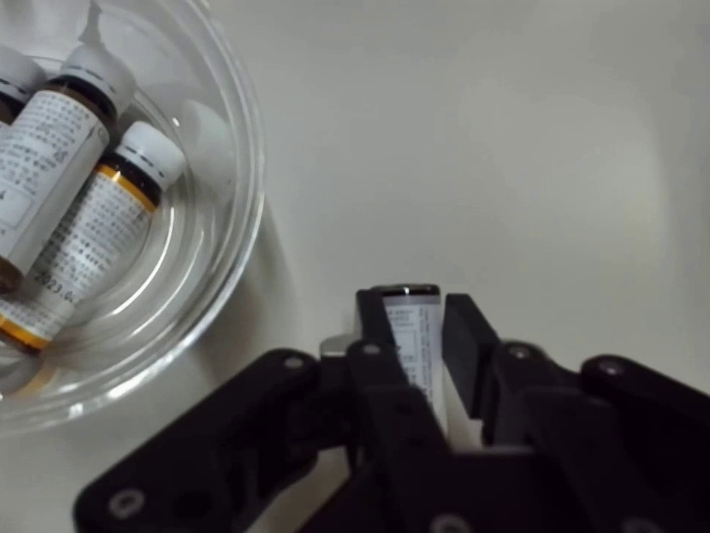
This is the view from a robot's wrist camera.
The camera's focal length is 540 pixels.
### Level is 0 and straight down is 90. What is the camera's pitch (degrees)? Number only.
67

